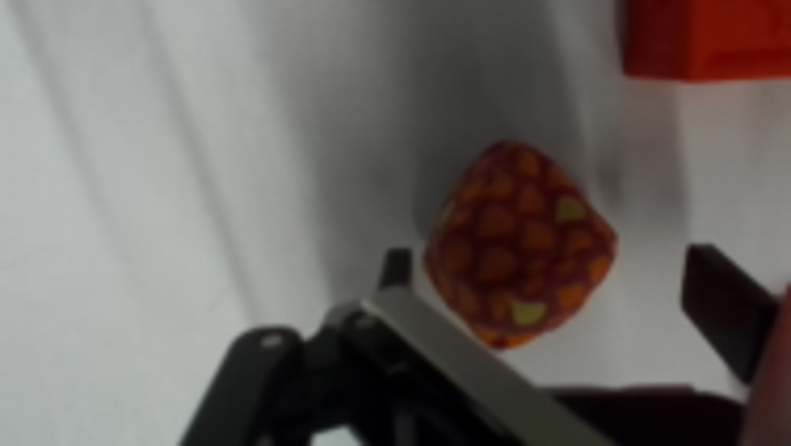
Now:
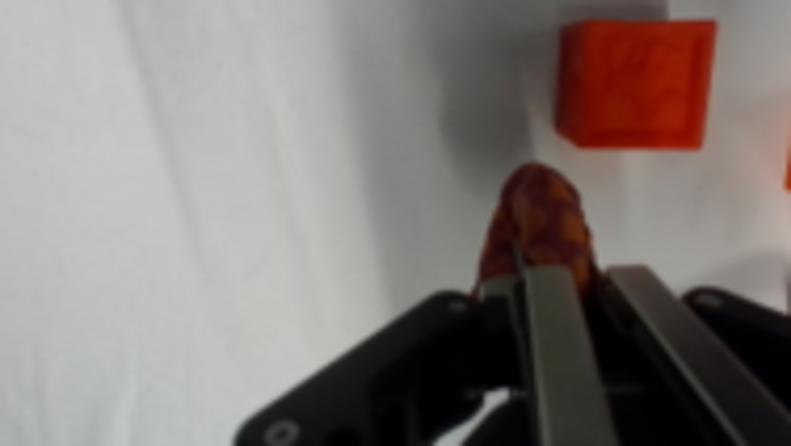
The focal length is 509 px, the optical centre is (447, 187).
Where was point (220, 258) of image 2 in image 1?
[171, 284]
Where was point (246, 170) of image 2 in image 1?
[195, 159]
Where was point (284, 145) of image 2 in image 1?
[246, 120]
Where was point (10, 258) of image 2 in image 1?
out of view
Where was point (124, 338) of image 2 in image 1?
[49, 400]
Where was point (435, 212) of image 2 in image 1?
hidden
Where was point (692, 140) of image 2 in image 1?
out of view
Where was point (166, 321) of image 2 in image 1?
[104, 374]
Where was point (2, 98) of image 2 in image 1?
out of view
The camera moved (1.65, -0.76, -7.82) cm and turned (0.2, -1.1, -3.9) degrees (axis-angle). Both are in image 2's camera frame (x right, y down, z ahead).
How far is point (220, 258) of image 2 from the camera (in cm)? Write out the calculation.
Same point in image 1: (171, 284)
Lens distortion: small
Corrected for the turn = (171, 284) rotated by (-0.2, 1.1, 3.9) degrees = (177, 266)
Shift in x = 177 - 220 = -43 px
Pixels from centre = 177 - 447 = -270 px
Depth = (focal length · move right - pixels from centre · move ahead) / shift = (509 · 1.65 - (-270) · (-7.82)) / (-43) = (839.85 - 2111.4) / (-43) = -1271.55 / (-43) = 29.6 cm
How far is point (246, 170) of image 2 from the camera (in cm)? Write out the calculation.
Same point in image 1: (195, 159)
Lens distortion: small
Corrected for the turn = (195, 159) rotated by (-0.2, 1.1, 3.9) degrees = (210, 144)
Shift in x = 210 - 246 = -36 px
Pixels from centre = 210 - 447 = -237 px
Depth = (focal length · move right - pixels from centre · move ahead) / shift = (509 · 1.65 - (-237) · (-7.82)) / (-36) = (839.85 - 1853.34) / (-36) = -1013.49 / (-36) = 28.2 cm
